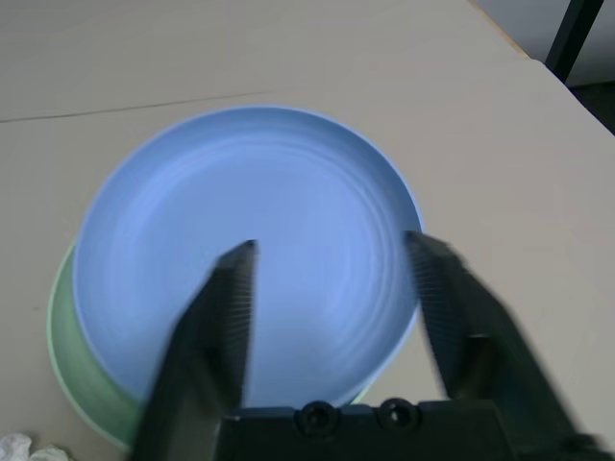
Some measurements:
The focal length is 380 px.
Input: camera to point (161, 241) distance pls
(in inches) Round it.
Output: Roughly 10 in
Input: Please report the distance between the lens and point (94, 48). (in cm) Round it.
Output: Roughly 49 cm
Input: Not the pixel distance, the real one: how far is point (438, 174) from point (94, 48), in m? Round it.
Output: Roughly 0.47 m
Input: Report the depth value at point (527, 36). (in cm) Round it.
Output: Roughly 119 cm
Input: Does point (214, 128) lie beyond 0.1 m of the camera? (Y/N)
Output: Y
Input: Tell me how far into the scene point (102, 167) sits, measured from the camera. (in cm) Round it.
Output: Roughly 33 cm
